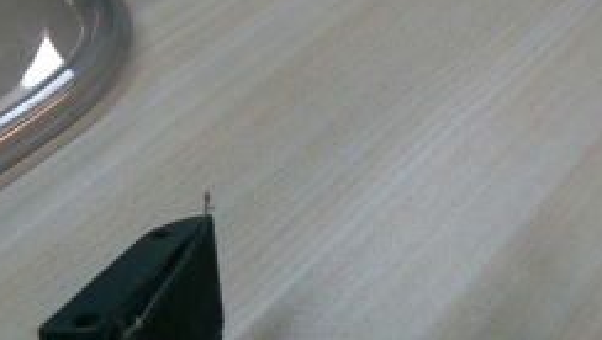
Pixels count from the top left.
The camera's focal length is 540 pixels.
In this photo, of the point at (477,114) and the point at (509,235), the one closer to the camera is the point at (509,235).
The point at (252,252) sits 12.8 cm from the camera.
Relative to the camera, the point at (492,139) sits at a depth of 13.8 cm.
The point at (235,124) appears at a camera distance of 14.9 cm.
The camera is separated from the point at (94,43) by 16.7 cm.
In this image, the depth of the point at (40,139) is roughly 15.2 cm.
